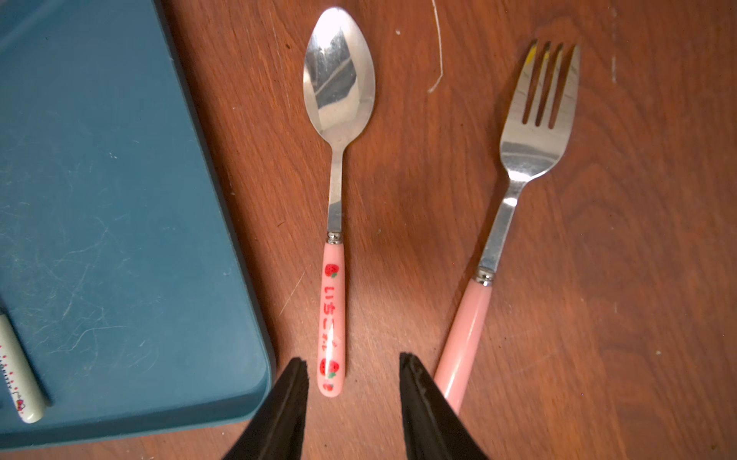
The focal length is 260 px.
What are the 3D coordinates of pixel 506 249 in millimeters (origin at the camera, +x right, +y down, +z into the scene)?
(69, 10, 119)

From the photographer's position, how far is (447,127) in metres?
0.119

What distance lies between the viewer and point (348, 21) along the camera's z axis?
11.0 cm

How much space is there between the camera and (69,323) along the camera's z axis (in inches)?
7.18

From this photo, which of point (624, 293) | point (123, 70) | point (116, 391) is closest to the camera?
point (624, 293)

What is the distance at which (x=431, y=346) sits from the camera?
13.3cm

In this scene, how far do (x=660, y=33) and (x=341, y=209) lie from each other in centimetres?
14.2

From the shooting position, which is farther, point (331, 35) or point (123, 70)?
point (123, 70)

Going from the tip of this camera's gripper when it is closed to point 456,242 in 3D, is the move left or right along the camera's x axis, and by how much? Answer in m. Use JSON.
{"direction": "right", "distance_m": 0.047}

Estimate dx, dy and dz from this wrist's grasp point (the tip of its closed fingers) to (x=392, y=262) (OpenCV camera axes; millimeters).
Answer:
(18, -33, 36)

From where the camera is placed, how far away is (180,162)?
0.148 m

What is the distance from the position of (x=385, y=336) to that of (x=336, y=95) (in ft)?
0.376

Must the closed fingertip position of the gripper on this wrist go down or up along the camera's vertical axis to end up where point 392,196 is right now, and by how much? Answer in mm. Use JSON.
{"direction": "up", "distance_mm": 64}

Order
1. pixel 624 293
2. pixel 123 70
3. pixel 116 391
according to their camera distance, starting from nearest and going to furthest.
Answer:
pixel 624 293 → pixel 123 70 → pixel 116 391

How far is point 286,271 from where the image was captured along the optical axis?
0.480 ft

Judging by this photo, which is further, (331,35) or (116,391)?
(116,391)

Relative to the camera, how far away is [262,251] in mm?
148

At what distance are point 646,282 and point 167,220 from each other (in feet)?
0.792

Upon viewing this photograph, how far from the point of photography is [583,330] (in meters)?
0.116

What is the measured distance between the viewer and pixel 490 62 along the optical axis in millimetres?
112

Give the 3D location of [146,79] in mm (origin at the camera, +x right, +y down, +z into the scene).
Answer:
(-120, -78, 148)

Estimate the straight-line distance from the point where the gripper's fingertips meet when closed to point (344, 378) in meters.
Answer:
0.051

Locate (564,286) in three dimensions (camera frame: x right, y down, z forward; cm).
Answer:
(9.3, 2.5, 11.6)

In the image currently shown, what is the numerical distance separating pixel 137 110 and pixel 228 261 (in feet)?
0.323

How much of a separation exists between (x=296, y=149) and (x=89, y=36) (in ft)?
0.475

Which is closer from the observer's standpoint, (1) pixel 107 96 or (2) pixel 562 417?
(2) pixel 562 417

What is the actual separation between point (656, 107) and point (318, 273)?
0.523 ft
